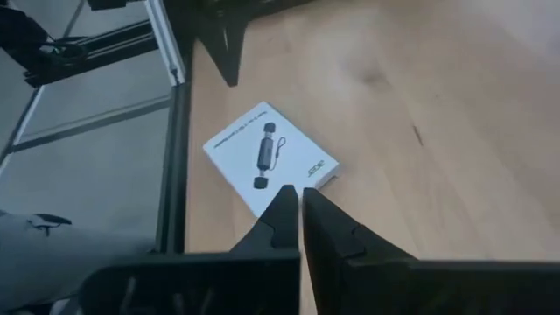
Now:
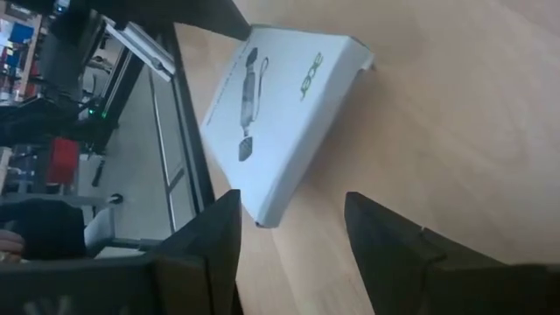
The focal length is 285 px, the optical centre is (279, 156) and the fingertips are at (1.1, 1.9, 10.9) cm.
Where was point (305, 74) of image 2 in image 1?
[312, 165]
